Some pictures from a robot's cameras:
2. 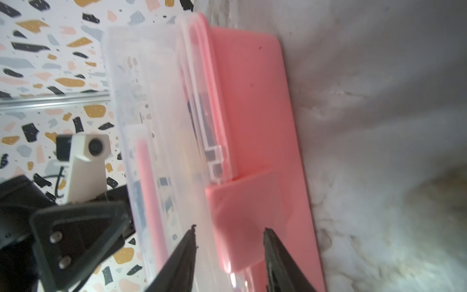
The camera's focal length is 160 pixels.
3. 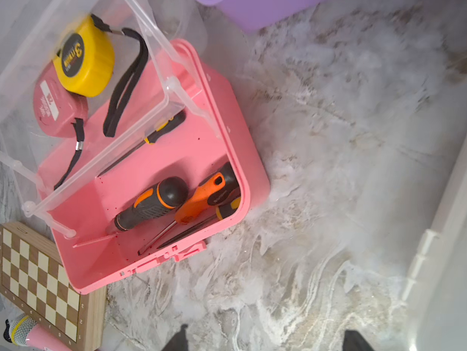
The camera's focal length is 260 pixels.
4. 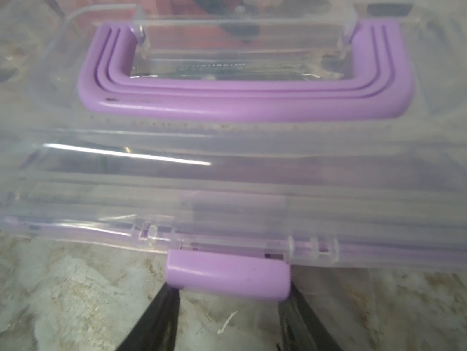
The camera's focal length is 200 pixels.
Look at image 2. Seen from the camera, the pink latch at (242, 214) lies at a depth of 10 cm.
